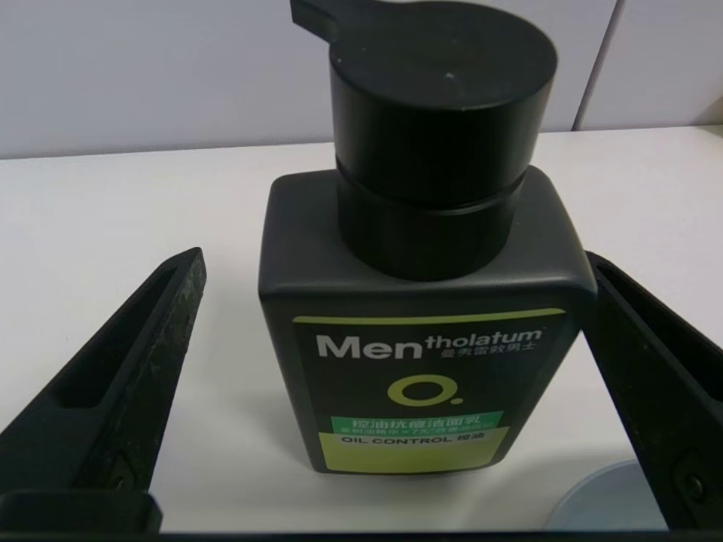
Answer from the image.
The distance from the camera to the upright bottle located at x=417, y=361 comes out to 0.10 meters.
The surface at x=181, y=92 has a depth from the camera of 0.26 meters.
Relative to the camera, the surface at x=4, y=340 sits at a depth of 0.20 meters.
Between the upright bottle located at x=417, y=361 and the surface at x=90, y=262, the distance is 0.19 meters.
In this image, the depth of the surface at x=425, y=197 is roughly 0.07 meters.
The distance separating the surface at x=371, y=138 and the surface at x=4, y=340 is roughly 0.21 meters.
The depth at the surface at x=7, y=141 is 0.28 meters.
